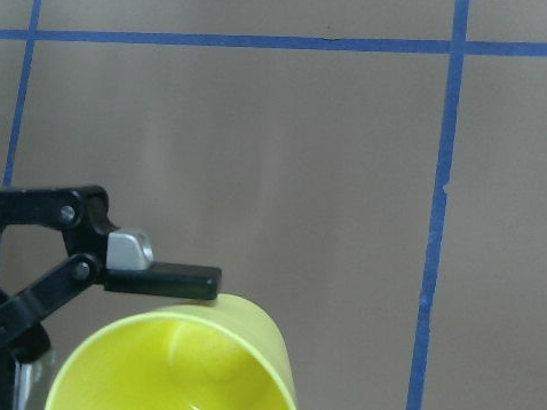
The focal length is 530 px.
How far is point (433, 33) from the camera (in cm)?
39.7
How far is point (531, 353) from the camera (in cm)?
35.4
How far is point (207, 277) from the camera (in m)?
0.200
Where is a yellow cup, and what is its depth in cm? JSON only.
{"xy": [196, 368], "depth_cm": 22.6}
